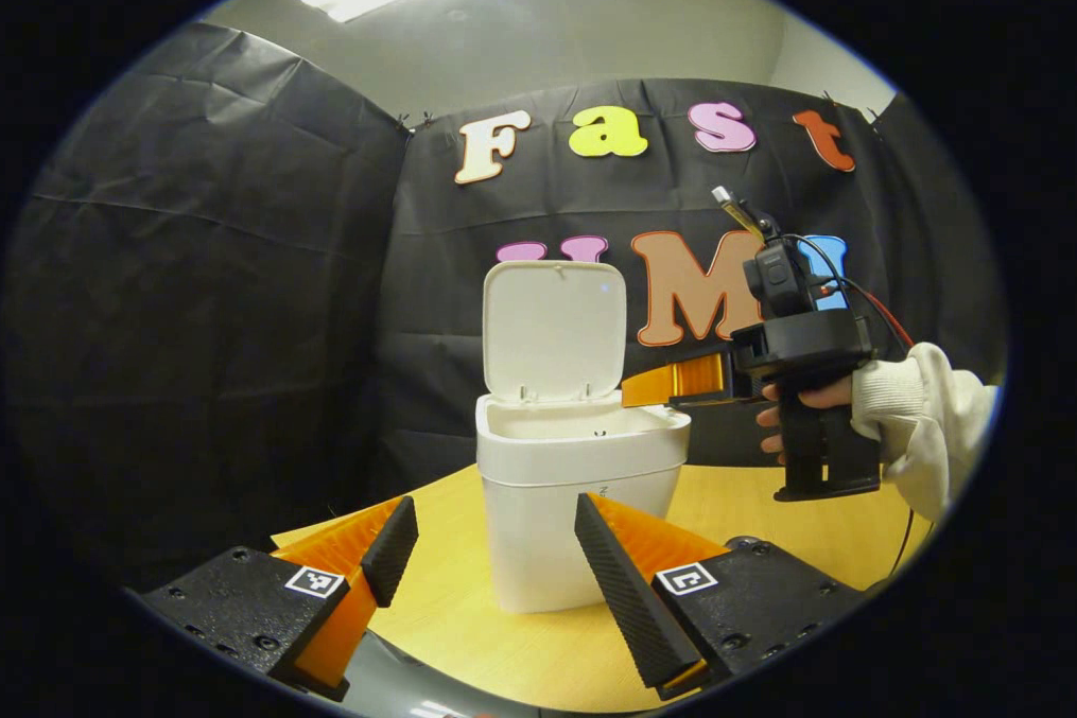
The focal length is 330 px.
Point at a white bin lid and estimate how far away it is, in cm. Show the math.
Location: (552, 300)
Edge pixels: (483, 331), (625, 331)
Apparent size = 625 − 483 = 142 px
Actual size ≈ 19.5 cm
Distance = focal length × actual size / apparent size = 330 × 19.5 / 142 = 45.3 cm
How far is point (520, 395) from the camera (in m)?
0.46
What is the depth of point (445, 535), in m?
0.50
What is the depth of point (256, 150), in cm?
47.4
